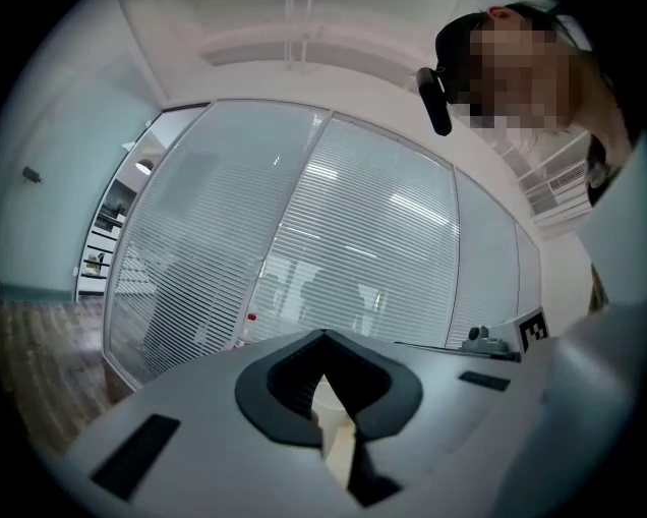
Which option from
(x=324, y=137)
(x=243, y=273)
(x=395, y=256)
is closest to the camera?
(x=243, y=273)

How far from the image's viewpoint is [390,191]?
836 mm

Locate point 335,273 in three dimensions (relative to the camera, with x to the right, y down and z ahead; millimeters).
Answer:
(54, 66, 705)

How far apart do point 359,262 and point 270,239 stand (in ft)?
1.445

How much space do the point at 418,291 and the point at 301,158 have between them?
1008mm

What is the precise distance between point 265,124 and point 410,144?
3.743ft

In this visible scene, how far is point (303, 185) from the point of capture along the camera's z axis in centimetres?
77.9

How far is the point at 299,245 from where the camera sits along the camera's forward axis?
71.2cm

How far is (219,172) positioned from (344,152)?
0.789 metres

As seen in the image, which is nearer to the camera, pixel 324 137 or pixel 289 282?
pixel 289 282

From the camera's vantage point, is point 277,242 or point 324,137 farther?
point 324,137

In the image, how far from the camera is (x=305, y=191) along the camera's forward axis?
77.2cm

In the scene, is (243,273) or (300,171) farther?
(300,171)

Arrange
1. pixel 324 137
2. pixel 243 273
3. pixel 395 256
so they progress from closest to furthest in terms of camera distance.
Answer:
pixel 243 273, pixel 395 256, pixel 324 137

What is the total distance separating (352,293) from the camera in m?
0.695

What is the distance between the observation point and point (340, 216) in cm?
76.5

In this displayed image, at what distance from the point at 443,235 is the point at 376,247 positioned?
1.637 ft

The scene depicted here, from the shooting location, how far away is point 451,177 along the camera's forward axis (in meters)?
0.958

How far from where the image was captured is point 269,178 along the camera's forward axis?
0.762 meters

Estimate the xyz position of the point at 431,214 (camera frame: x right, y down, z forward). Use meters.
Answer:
(0.696, -0.286, 0.845)

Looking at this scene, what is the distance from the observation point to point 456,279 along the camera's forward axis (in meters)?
0.777

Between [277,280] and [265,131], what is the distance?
1005mm

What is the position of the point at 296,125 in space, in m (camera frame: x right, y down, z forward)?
(-0.190, -0.945, 0.870)
